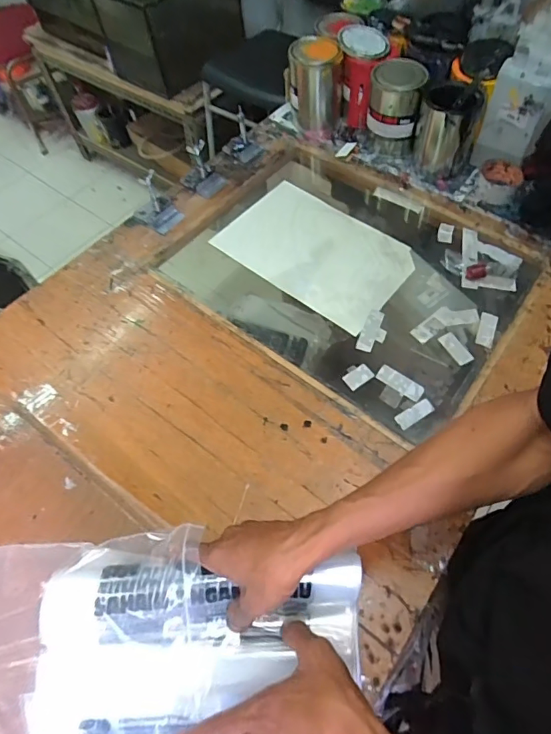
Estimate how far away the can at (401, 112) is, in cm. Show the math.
Edges: (405, 57), (380, 152)
Real size ≈ 20.1 cm
Size in pixels = √((405 - 380)² + (152 - 57)²) = 98 px
Focal length ≈ 470 px
Depth = focal length × real size / size in pixels = 470 × 20.1 / 98 = 96.4 cm
